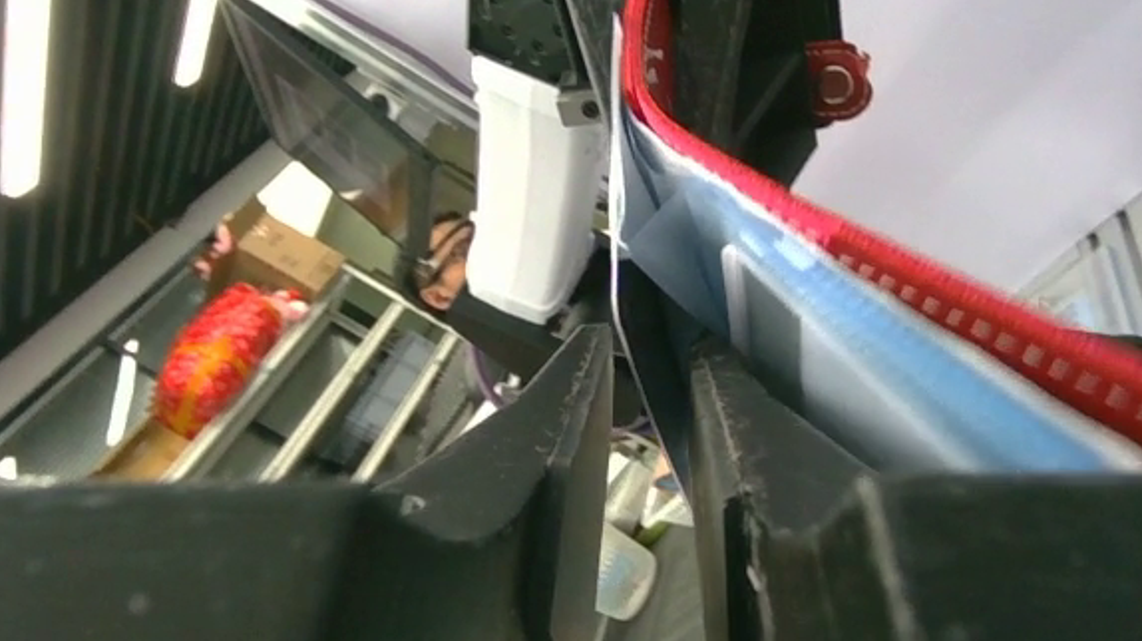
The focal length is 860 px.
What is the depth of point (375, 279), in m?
4.218
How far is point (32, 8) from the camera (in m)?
2.542
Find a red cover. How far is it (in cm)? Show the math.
Position in the image: (217, 351)
Edge pixels: (163, 420), (263, 295)
Span in pixels = √((263 − 163)² + (420 − 295)²) = 160 px
Real span ≈ 64.7 cm
Distance = focal length × real span ÷ span in pixels = 860 × 64.7 ÷ 160 = 347.8 cm
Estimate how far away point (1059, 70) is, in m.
0.648
